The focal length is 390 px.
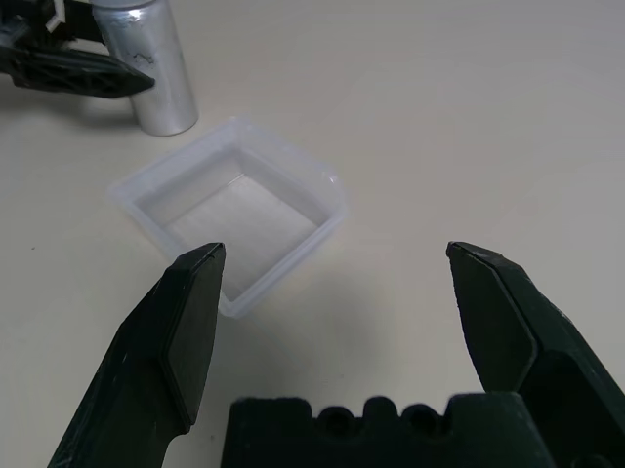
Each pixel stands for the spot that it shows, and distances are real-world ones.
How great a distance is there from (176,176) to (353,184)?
0.127 m

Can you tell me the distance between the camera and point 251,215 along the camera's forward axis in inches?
10.69

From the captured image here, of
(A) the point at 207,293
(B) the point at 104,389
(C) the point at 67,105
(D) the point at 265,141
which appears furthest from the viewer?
(C) the point at 67,105

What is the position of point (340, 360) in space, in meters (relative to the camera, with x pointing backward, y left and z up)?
(-0.204, -0.018, -0.068)

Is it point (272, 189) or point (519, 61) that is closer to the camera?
point (272, 189)

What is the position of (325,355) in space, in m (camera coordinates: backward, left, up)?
(-0.206, -0.010, -0.066)

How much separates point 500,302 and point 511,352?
12 millimetres

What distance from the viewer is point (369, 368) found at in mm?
201

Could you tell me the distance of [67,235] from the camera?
261mm

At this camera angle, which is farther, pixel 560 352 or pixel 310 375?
pixel 310 375

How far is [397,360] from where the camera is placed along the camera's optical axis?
204 millimetres

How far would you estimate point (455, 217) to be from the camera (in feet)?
0.882

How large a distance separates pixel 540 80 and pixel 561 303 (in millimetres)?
269

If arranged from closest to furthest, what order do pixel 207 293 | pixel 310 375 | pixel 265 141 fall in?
pixel 207 293, pixel 310 375, pixel 265 141

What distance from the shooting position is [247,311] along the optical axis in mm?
224

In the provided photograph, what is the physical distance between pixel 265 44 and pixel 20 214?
0.313 m

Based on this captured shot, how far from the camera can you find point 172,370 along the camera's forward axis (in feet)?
0.260

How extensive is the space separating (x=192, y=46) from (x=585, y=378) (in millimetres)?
488

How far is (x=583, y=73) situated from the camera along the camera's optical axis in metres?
0.393

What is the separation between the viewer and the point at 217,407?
0.623 ft

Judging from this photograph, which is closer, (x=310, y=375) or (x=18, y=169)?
(x=310, y=375)

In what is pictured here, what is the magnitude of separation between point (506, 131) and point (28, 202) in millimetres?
389

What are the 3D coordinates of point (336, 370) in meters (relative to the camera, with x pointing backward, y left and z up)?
(-0.201, -0.016, -0.072)
